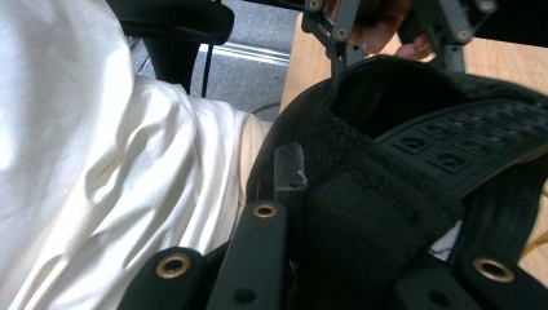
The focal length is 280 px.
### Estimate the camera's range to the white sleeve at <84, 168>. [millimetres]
Looks like 222 mm.

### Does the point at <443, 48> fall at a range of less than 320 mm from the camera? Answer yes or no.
yes

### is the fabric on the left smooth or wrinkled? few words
wrinkled, with loose folds

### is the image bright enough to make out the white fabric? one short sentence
Yes, the white fabric is well lit and easy to make out.

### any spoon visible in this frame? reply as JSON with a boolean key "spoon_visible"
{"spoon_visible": false}

